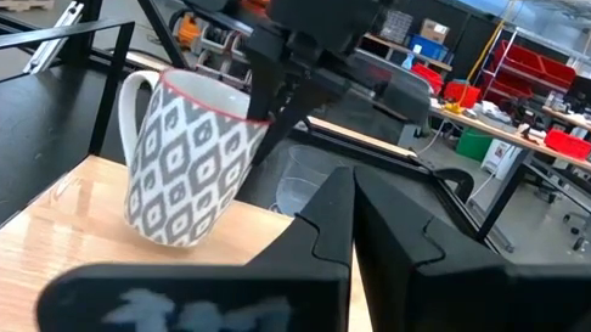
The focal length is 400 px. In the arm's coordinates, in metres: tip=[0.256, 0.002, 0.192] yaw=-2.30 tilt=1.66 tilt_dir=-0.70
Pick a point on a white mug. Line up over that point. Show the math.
White mug: at (184, 174)
Spot straight below the gripper: below the picture
Gap right in the picture ≈ -0.067 m
Gap up in the picture ≈ 0.129 m
Picture right, in the arm's axes = (cos(yaw), sin(yaw)) = (cos(-2.30), sin(-2.30)) = (-0.666, -0.746)
Picture up, in the arm's axes = (-sin(yaw), cos(yaw)) = (0.746, -0.666)
Move = gap right × picture right + gap up × picture up = -0.067 × (-0.666, -0.746) + 0.129 × (0.746, -0.666) = (0.141, -0.036) m
Goal = tip + move = (0.256, 0.002) + (0.141, -0.036) = (0.397, -0.034) m
Length of the move = √(0.141² + (-0.036)²) = 0.146 m
Lined up already (within 0.02 m)? 0.146 ≥ 0.02, so no
